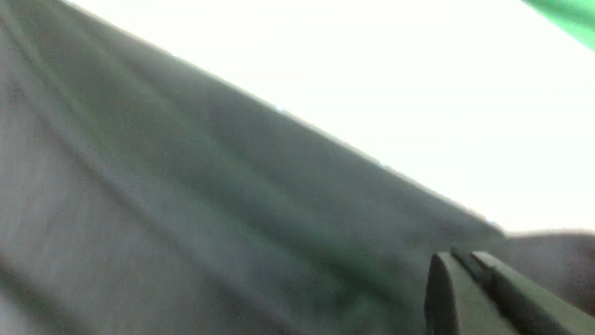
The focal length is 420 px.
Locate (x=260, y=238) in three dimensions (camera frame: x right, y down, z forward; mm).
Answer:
(-18, 25, 164)

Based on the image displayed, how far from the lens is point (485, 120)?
0.569 feet

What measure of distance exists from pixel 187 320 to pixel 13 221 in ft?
0.23

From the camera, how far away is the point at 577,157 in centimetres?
17.4

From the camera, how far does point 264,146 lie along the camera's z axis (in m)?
0.17

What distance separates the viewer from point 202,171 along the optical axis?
16.6 cm

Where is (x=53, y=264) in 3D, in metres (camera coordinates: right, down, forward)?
(-0.088, 0.031, 0.147)

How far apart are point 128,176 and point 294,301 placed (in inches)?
3.08

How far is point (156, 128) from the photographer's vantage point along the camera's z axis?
0.547 feet

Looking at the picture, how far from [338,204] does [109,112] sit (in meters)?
0.10

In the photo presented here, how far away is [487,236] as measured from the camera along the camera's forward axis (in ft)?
0.54

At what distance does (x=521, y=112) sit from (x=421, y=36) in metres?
0.05

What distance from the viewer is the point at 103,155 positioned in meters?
0.16

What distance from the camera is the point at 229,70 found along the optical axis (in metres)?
0.17

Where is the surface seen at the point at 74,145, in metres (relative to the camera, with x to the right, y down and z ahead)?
(-0.087, -0.011, 0.159)

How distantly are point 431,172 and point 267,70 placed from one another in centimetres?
7.7

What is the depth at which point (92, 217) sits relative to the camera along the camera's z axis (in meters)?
0.15

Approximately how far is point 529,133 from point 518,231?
1.61 inches
